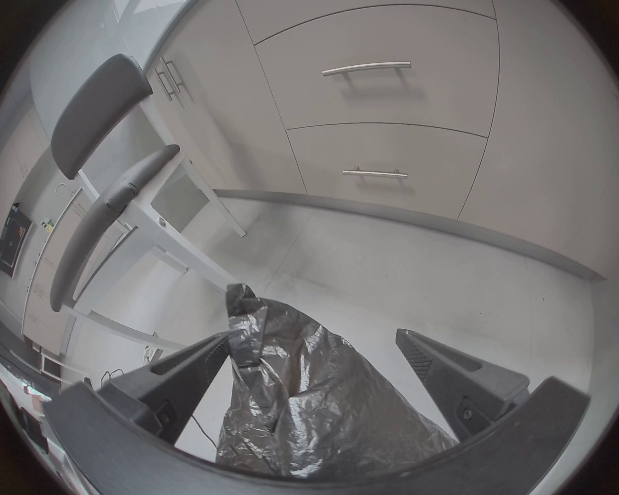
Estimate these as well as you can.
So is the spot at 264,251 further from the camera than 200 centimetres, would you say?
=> No.
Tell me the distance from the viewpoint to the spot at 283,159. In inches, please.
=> 18.7
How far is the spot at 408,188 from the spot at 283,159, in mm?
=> 357
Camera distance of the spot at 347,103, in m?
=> 0.273
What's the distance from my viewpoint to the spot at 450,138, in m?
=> 0.228
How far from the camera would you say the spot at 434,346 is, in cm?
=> 6.1
